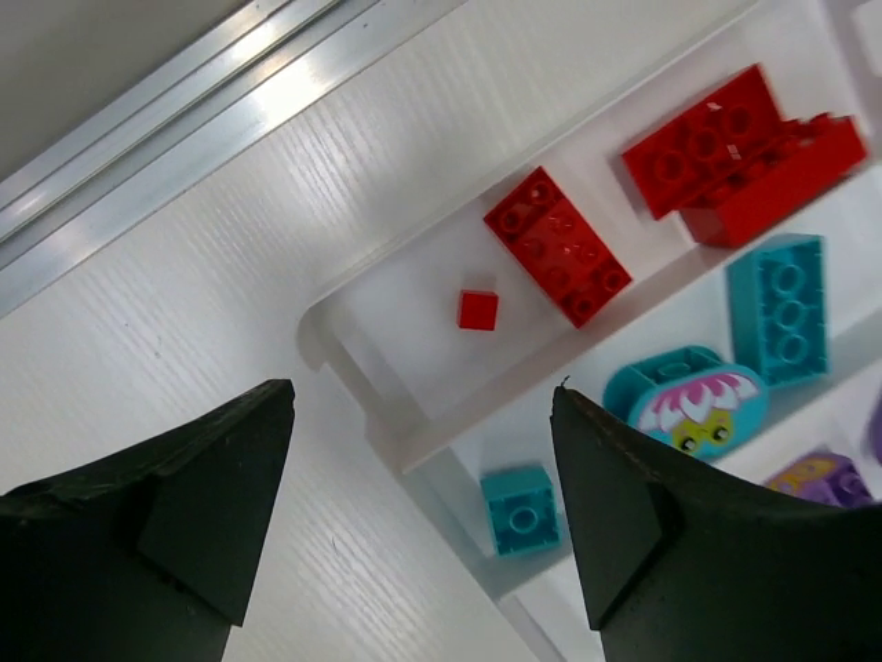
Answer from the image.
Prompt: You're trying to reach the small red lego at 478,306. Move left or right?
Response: Relative to the gripper, the small red lego at 478,306 is on the right.

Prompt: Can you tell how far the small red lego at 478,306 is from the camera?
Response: The camera sees the small red lego at 478,306 at a depth of 237 mm.

